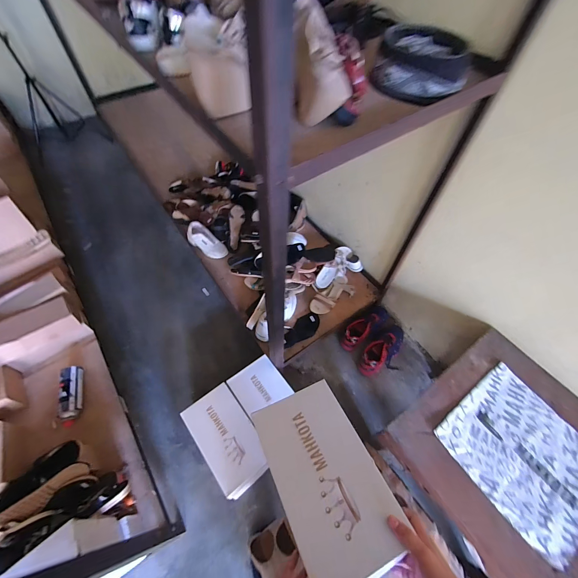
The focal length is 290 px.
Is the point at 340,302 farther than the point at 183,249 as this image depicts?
No

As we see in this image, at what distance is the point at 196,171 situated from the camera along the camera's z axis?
1.82 meters

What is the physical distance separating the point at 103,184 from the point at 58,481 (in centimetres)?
176.4

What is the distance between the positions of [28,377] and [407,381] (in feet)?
4.72

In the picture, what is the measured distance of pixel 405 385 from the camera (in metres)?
1.18

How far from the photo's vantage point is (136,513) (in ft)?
2.64

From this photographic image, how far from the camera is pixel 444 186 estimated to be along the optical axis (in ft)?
2.67

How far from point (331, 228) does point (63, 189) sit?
177.7 cm

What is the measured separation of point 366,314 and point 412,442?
63.1cm

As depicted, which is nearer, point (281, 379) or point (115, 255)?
point (281, 379)

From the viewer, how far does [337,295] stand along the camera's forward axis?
1.25m

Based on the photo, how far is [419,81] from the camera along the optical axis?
20.21 inches

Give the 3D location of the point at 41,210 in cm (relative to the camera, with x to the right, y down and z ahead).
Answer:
(-127.8, -40.4, 147.3)

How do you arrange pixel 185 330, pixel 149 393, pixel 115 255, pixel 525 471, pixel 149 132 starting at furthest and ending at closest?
pixel 149 132 > pixel 115 255 > pixel 185 330 > pixel 149 393 > pixel 525 471

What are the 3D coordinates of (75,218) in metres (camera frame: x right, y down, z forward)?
(-1.278, -0.422, 1.707)

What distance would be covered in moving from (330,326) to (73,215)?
5.513ft

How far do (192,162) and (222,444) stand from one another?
5.378 ft

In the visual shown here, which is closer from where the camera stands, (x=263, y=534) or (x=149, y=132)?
(x=263, y=534)

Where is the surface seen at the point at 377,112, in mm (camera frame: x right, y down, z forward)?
(159, -319, 515)

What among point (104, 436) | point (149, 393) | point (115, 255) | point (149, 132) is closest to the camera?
point (104, 436)

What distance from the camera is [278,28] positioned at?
0.845 ft

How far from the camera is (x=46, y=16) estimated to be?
72.76 inches

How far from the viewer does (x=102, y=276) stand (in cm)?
138.3
